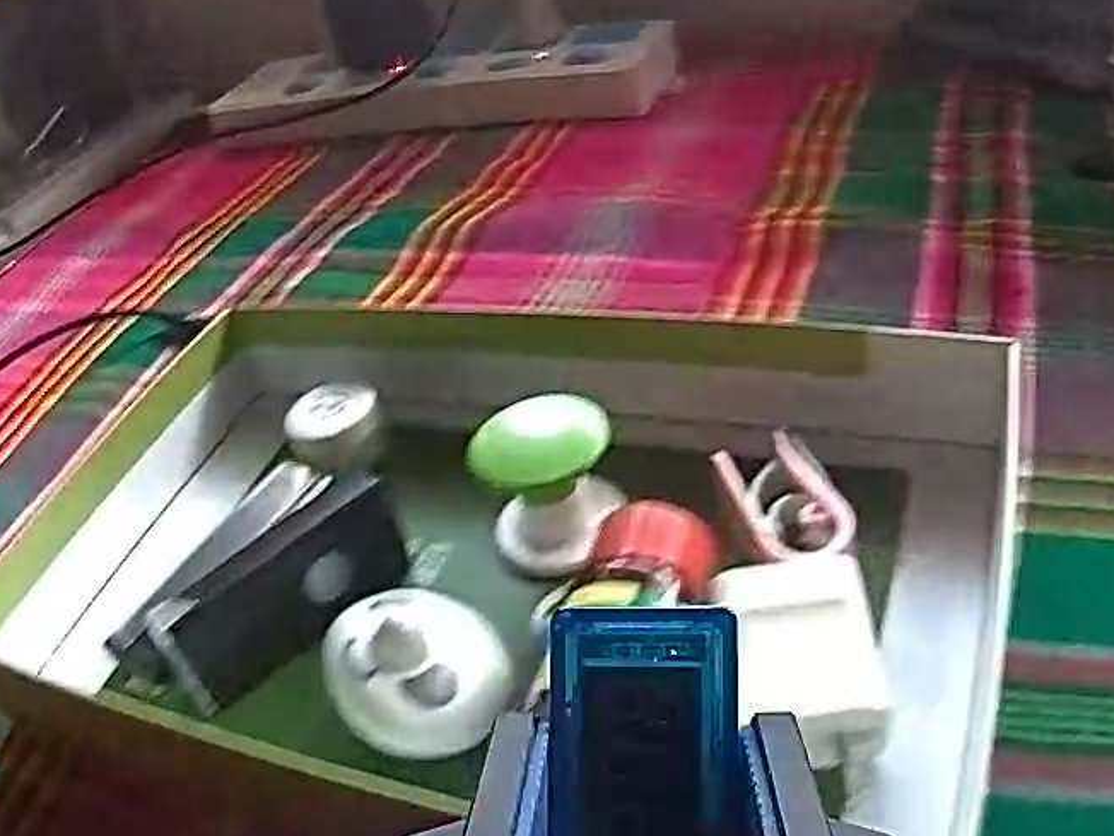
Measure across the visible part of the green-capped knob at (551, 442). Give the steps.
Real size ≈ 3.5 cm
Edge pixels: (470, 469), (609, 423)
Size in the image = √((609 - 470)² + (469 - 423)²) = 146 px
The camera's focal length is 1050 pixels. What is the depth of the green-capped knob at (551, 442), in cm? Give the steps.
Depth = focal length × real size / size in the image = 1050 × 3.5 / 146 = 25.2 cm
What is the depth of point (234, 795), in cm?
20.4
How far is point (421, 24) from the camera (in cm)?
52.1
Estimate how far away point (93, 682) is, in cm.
25.1
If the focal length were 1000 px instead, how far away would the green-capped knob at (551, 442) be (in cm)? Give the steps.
Depth = focal length × real size / size in the image = 1000 × 3.5 / 146 = 24.0 cm
